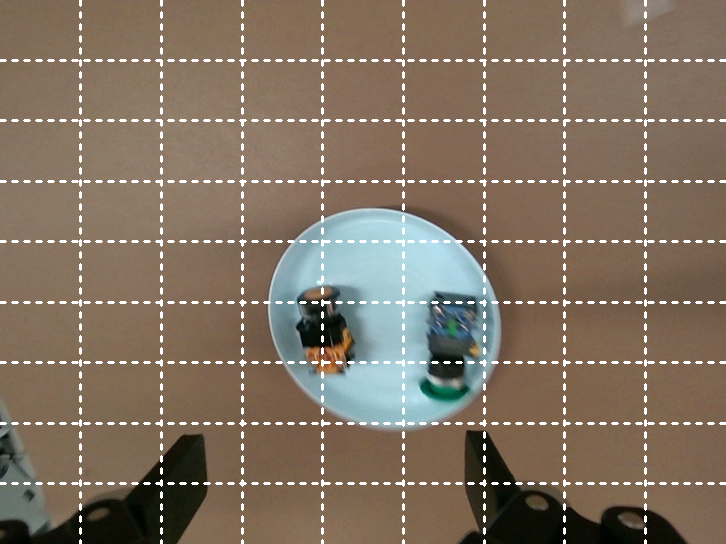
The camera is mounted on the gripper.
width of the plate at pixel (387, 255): 18.7 centimetres
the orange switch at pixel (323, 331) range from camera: 34.8 centimetres
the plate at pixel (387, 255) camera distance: 34.5 centimetres
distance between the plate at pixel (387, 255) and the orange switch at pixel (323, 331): 7.8 centimetres
